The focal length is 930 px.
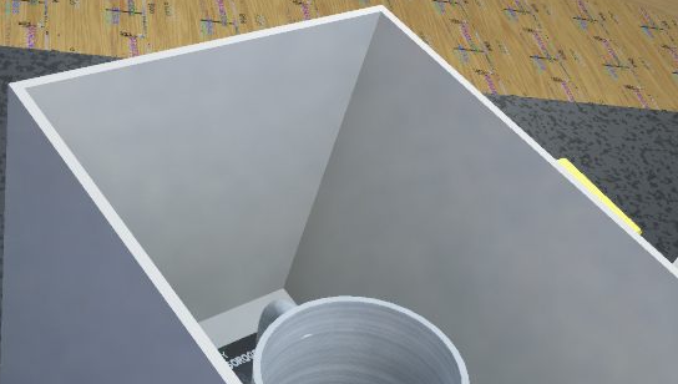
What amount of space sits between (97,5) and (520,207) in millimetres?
2010

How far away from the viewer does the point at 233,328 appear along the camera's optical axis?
22.82 inches

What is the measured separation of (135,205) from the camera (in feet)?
1.49

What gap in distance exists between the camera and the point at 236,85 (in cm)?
44.2

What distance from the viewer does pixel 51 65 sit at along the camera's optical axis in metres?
0.72

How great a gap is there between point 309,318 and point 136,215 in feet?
0.36

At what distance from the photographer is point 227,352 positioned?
0.49 metres

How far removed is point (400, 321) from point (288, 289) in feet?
0.67

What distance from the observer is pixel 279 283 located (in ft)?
2.00

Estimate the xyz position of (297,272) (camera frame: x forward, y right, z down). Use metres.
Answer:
(0.598, -0.027, 0.052)

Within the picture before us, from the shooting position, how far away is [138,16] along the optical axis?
2286 millimetres

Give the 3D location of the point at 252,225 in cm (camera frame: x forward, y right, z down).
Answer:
(53.7, -5.0, 1.9)

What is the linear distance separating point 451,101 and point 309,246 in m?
0.16

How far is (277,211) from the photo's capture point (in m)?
0.54

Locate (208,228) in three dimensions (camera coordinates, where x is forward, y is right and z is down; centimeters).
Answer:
(51.1, -7.2, 2.0)

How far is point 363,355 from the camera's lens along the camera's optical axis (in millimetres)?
436
